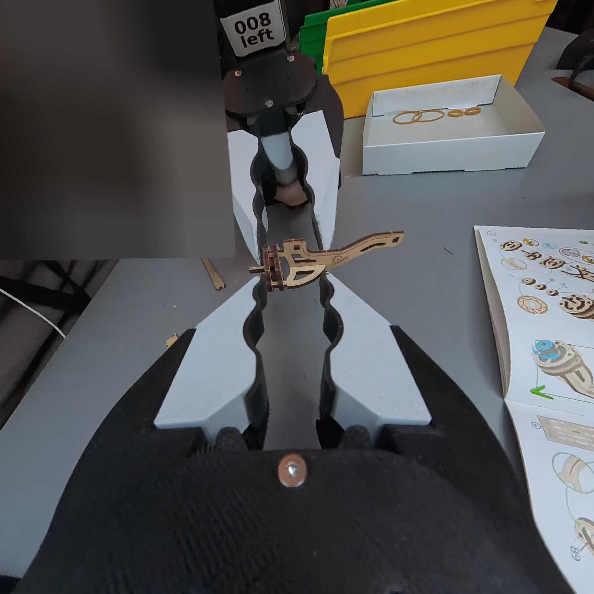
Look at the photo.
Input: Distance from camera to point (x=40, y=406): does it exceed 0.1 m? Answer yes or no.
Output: Yes
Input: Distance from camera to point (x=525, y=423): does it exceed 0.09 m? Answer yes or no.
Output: Yes
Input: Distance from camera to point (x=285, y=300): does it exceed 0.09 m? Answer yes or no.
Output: Yes
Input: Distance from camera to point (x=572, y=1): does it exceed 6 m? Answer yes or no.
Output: No
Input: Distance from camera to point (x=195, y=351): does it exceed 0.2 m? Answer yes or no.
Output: No
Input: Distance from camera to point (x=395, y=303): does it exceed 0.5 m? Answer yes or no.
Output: No
